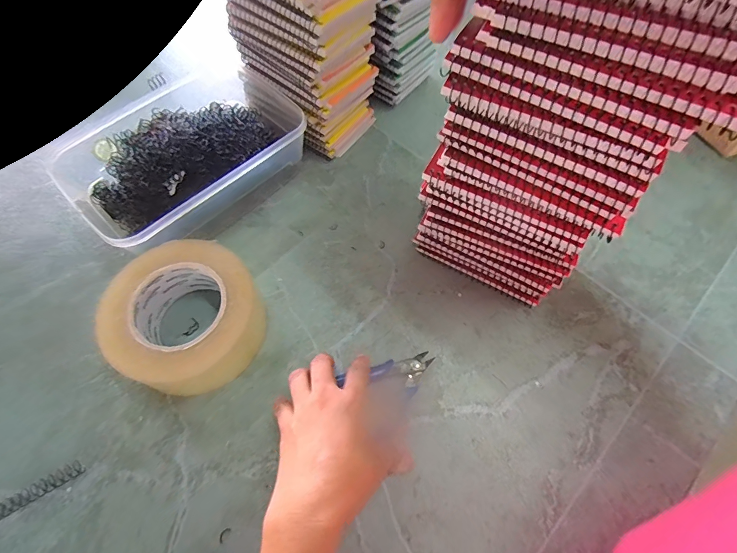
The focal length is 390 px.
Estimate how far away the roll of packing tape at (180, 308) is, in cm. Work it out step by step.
Edge pixels: (95, 317), (266, 317)
Actual span ≈ 15.6 cm
Span in the image = 266 - 95 = 171 px
Depth = focal length * actual span / span in the image = 390 * 15.6 / 171 = 35.6 cm
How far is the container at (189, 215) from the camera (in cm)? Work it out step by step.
Edge pixels: (82, 218), (296, 104)
Actual span ≈ 26.8 cm
Span in the image = sqrt((296 - 82)^2 + (218 - 104)^2) = 242 px
Depth = focal length * actual span / span in the image = 390 * 26.8 / 242 = 43.2 cm
